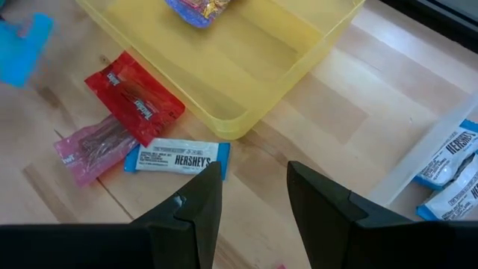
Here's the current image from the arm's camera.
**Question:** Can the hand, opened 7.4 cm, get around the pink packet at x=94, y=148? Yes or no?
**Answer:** Yes.

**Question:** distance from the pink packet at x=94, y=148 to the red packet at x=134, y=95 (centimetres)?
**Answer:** ~6.1 cm

